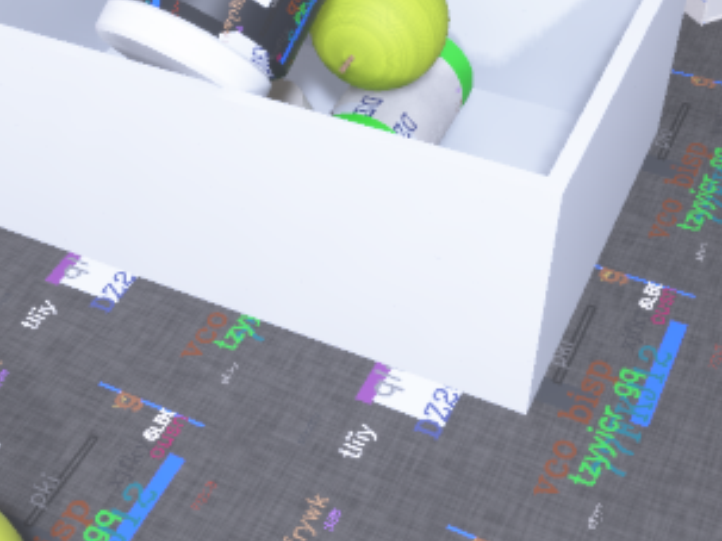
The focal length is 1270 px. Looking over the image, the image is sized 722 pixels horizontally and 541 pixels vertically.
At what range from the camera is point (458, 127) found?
25.89 inches

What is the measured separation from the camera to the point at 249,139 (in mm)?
492

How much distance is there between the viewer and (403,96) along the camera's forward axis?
59.5cm

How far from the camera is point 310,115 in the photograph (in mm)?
477

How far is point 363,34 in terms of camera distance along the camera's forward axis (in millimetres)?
552

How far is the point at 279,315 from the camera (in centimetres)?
55.8

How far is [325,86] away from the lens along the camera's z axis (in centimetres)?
68.1

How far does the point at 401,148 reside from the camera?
0.463 m

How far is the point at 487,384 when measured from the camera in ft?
1.739
